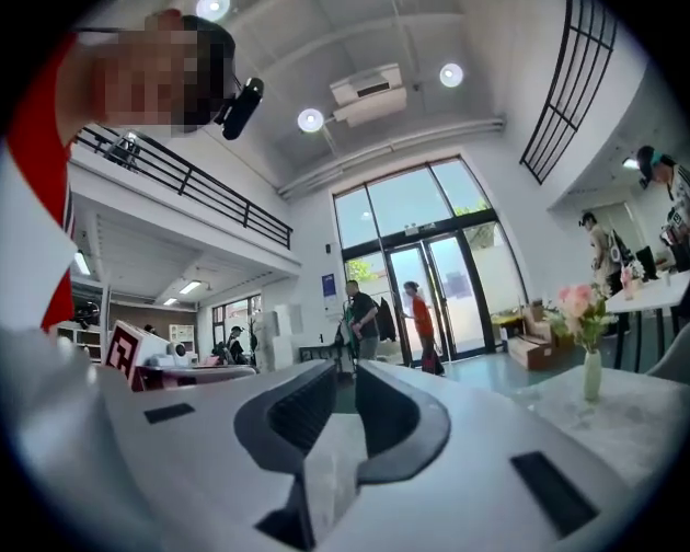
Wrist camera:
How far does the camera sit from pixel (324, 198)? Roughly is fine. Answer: The camera is separated from pixel (324, 198) by 155 inches.
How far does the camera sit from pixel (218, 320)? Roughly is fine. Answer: The camera is separated from pixel (218, 320) by 203 inches.
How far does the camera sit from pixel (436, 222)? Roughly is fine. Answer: The camera is separated from pixel (436, 222) by 117 inches.
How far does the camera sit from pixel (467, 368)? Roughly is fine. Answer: The camera is separated from pixel (467, 368) by 80 inches.
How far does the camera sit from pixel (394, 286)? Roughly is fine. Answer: The camera is separated from pixel (394, 286) by 123 inches.
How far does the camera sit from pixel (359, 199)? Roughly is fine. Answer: The camera is separated from pixel (359, 199) by 151 inches.
